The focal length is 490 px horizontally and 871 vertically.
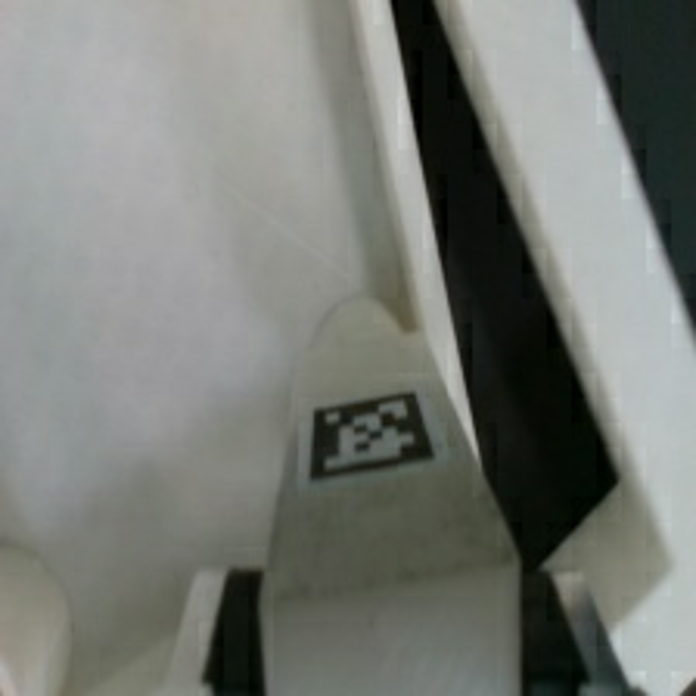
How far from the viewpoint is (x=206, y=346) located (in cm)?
13.6

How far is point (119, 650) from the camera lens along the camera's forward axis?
0.15 meters

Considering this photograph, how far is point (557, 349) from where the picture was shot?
14.3 cm

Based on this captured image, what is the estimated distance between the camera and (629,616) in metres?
0.12

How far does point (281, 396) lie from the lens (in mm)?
138

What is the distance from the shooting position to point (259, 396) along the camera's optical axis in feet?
0.45

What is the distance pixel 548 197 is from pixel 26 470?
0.485ft

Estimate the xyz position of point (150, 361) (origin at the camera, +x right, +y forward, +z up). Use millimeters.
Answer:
(-56, 137, -3)

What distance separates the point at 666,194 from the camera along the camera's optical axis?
138mm

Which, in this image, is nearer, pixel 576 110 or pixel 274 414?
pixel 576 110

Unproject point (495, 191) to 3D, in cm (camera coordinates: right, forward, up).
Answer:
(4.0, 13.7, 2.4)

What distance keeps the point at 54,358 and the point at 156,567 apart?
0.145 ft

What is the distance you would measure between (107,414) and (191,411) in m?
0.02

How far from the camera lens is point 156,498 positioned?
0.14 m

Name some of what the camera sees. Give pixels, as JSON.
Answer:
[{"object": "leg", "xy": [374, 467]}]

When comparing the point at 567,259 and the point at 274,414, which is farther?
the point at 274,414

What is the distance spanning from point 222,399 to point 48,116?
65 millimetres

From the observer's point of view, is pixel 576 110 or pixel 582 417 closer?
pixel 576 110
